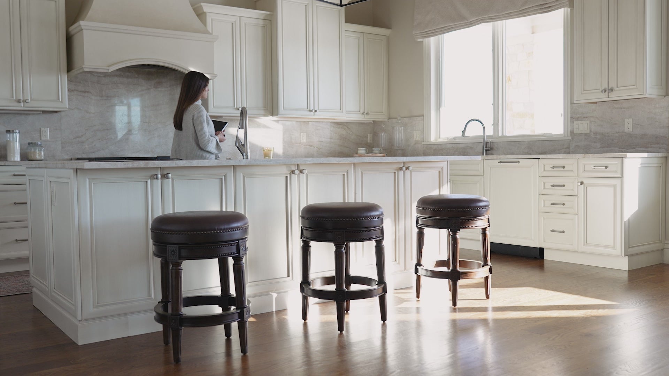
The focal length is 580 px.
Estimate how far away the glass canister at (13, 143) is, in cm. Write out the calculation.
Opposite edges: (12, 129), (13, 161)
Real size ≈ 26.0 cm
Size in the image = √((13 − 12)² + (161 − 129)²) = 32 px
Distance = focal length × real size ÷ size in the image = 580 × 26.0 ÷ 32 = 471.2 cm
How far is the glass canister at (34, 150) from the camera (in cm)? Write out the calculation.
Opposite edges: (35, 142), (35, 160)
Real size ≈ 15.6 cm
Size in the image = 160 − 142 = 18 px
Distance = focal length × real size ÷ size in the image = 580 × 15.6 ÷ 18 = 502.7 cm
